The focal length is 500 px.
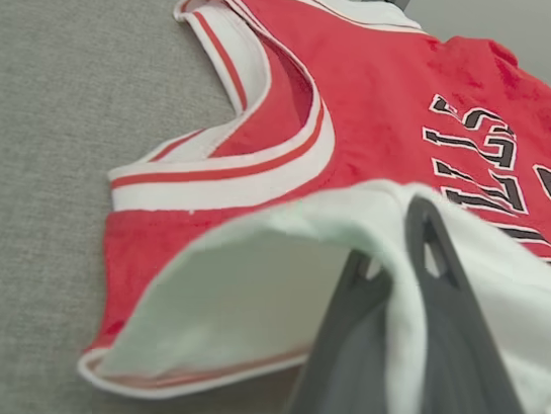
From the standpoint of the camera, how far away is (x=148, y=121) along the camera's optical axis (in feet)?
0.71

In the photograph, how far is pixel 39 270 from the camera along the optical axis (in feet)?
0.55

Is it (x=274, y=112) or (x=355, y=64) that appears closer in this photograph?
(x=274, y=112)

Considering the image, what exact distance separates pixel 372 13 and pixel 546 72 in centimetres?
52.5

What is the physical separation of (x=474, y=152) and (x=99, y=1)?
208 mm

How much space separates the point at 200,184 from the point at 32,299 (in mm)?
60

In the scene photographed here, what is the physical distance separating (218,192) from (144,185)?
2.4 cm

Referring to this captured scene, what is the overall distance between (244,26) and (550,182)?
198 millimetres

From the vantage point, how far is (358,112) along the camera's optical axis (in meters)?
0.26

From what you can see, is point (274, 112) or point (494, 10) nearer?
point (274, 112)

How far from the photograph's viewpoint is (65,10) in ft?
0.82

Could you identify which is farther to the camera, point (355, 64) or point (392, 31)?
point (392, 31)

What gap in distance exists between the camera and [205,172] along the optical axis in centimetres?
19.2

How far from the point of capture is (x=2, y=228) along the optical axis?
0.571 ft

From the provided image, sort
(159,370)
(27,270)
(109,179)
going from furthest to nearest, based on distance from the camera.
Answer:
(109,179) → (27,270) → (159,370)

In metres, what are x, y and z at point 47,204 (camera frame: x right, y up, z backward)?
(-0.071, 0.001, -0.183)

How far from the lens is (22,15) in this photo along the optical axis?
0.788 ft

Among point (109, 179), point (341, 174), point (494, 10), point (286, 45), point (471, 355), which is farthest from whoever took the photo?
point (494, 10)

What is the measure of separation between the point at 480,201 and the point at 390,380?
193mm

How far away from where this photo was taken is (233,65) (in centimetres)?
24.8

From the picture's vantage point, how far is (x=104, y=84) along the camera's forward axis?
0.736 ft

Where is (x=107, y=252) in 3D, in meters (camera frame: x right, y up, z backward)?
(-0.050, -0.014, -0.175)

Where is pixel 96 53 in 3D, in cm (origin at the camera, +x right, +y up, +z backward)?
(-7.4, 6.7, -23.7)
